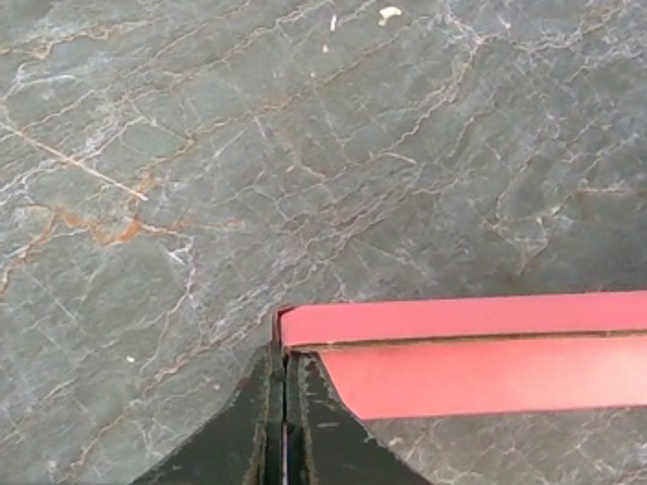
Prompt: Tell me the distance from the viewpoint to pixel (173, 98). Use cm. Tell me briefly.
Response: Pixel (173, 98) appears at a camera distance of 26.7 cm.

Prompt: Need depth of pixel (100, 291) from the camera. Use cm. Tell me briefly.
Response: From where the picture was taken, pixel (100, 291) is about 23.6 cm away.

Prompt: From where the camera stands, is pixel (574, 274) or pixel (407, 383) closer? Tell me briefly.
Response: Of the two, pixel (574, 274) and pixel (407, 383), the one nearest the camera is pixel (407, 383).

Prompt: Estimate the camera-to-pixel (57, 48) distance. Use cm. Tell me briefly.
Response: The camera sees pixel (57, 48) at a depth of 27.2 cm.

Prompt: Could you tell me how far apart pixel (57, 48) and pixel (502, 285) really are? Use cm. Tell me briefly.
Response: Pixel (57, 48) and pixel (502, 285) sit about 18.6 cm from each other.

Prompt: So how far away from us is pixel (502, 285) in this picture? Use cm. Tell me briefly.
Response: Pixel (502, 285) sits 24.8 cm from the camera.

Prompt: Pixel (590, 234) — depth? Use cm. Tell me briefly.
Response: The camera is separated from pixel (590, 234) by 25.8 cm.

